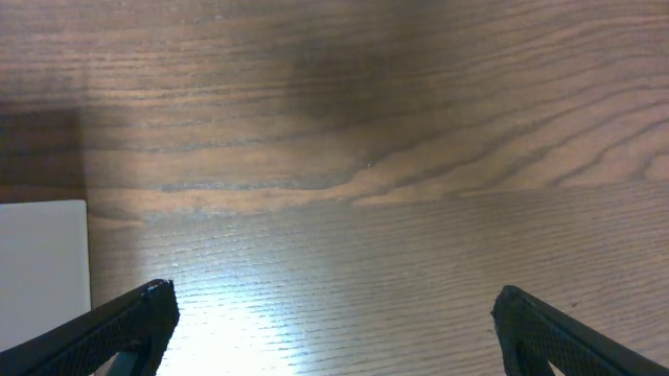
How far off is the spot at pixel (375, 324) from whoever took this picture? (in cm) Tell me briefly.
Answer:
The depth of the spot at pixel (375, 324) is 23.0 cm.
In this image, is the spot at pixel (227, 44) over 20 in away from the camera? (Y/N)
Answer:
N
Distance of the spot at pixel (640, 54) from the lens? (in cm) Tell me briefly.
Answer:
In camera coordinates, the spot at pixel (640, 54) has a depth of 25.0 cm.
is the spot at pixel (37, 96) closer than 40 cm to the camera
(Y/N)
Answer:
Y
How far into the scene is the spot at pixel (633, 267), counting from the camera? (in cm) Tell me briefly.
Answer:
The distance from the camera to the spot at pixel (633, 267) is 24.7 cm.
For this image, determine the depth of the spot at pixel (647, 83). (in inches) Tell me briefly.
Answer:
The distance from the camera to the spot at pixel (647, 83) is 9.9 in.
